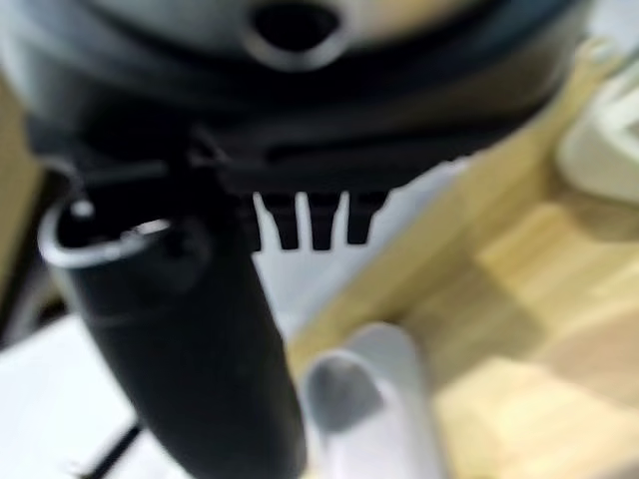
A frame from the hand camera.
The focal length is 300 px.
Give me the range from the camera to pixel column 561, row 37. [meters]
0.051
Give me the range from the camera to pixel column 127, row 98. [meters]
0.048
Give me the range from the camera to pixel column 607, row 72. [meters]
0.215
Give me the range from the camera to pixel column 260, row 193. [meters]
0.067
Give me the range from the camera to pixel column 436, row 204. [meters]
0.286
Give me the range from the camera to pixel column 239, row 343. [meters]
0.067
